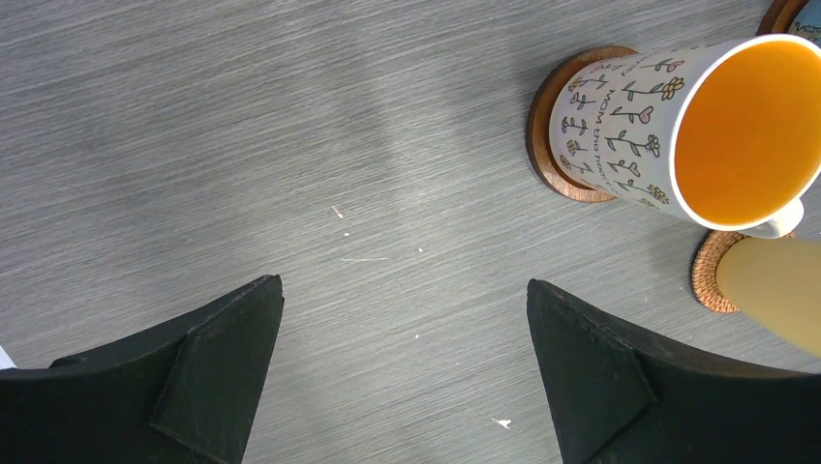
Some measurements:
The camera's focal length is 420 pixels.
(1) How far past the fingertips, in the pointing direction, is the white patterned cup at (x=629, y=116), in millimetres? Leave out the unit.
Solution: 95
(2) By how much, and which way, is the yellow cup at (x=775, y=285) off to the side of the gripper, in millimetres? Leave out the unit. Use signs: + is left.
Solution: -269
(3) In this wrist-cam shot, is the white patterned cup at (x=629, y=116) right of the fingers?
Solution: yes
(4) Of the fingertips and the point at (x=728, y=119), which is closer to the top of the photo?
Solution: the point at (x=728, y=119)
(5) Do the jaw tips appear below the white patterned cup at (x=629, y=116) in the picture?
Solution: yes
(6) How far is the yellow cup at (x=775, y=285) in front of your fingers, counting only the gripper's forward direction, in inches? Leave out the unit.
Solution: 3.3
